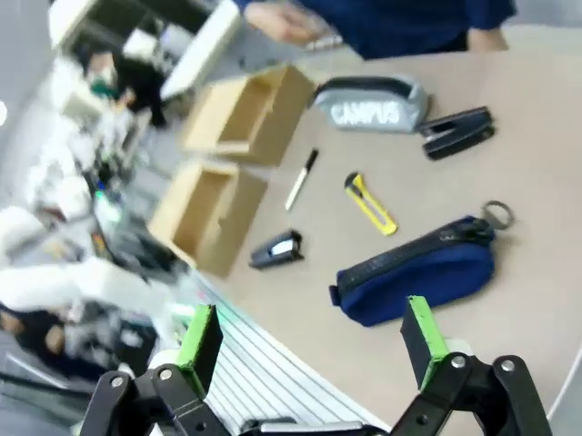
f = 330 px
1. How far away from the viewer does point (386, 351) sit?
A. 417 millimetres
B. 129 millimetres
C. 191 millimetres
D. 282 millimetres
A
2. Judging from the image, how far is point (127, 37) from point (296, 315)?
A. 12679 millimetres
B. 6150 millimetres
B
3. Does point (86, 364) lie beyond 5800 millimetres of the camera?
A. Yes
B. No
B
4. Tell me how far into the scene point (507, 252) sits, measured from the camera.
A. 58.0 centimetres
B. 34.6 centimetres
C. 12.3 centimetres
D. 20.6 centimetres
B
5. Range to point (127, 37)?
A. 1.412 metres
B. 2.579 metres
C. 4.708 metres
C
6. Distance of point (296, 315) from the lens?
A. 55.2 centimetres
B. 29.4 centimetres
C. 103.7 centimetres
A
